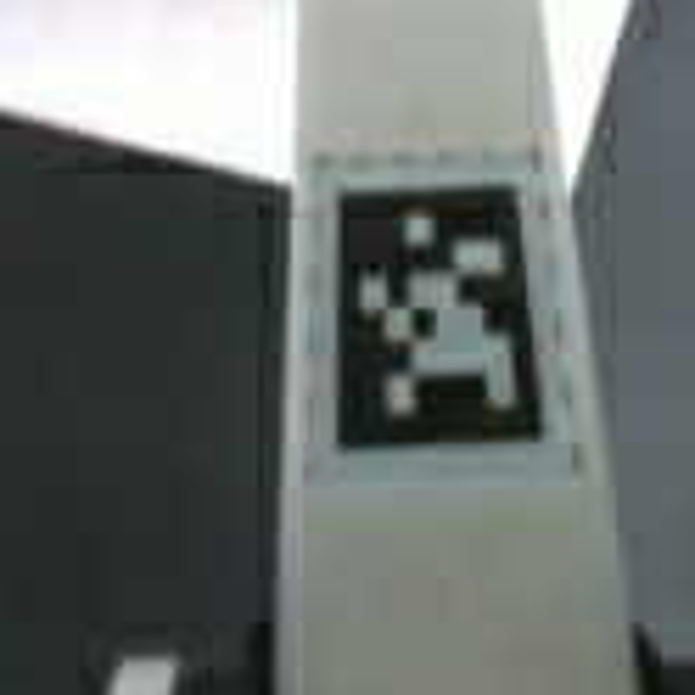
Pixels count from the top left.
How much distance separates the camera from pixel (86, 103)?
16.8 cm

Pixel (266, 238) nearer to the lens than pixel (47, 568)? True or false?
True

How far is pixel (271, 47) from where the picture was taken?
16.2 cm

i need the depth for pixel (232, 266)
22.7 cm

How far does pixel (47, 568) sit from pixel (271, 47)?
15.4 cm

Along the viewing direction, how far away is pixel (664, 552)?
28.2 cm

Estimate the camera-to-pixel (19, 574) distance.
27.8 cm

